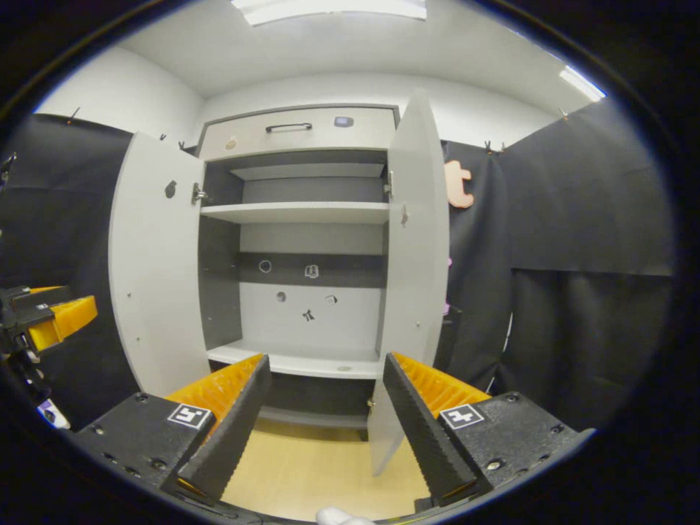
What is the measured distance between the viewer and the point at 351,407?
2.032 ft

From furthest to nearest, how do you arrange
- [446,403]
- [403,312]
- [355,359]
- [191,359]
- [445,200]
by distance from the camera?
[355,359] > [191,359] > [403,312] > [445,200] > [446,403]

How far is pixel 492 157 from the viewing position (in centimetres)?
106.1

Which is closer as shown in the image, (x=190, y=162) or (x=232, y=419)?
(x=232, y=419)

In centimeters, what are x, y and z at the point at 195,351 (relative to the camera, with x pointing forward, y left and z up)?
(46.1, 38.8, -25.8)

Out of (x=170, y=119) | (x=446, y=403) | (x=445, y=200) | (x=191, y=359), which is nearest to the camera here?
(x=446, y=403)

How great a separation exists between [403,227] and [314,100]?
147.7 cm

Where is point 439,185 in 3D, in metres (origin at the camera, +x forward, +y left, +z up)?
(0.219, -0.094, 0.090)

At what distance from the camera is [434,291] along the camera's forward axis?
0.228m

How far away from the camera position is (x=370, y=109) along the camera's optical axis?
0.480 m

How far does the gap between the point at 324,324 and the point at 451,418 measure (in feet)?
2.710

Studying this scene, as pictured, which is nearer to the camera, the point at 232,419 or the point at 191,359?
the point at 232,419

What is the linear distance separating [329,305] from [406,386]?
30.02 inches

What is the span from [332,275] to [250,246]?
1.121ft

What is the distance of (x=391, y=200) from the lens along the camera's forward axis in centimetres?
48.3

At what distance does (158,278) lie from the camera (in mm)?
344

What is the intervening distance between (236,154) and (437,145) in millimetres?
488

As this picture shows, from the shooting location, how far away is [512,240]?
102.0 centimetres

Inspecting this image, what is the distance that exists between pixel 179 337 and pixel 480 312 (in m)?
1.240

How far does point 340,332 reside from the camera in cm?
85.4

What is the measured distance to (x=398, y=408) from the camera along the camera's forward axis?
106mm

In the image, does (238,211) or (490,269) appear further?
(490,269)

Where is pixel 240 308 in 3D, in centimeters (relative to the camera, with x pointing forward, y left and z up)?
(83.4, 43.1, -20.5)
